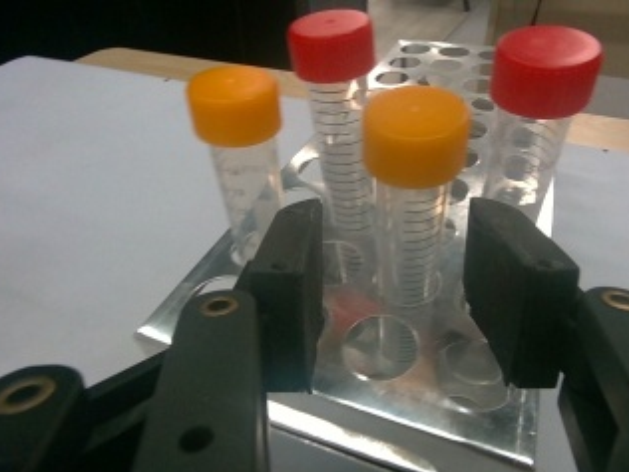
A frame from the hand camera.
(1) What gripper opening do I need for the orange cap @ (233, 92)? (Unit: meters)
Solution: 0.019 meters.
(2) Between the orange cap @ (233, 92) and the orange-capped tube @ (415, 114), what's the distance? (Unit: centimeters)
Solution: 4.1 centimeters.
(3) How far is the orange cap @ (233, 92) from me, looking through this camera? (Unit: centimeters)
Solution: 9.4 centimeters.
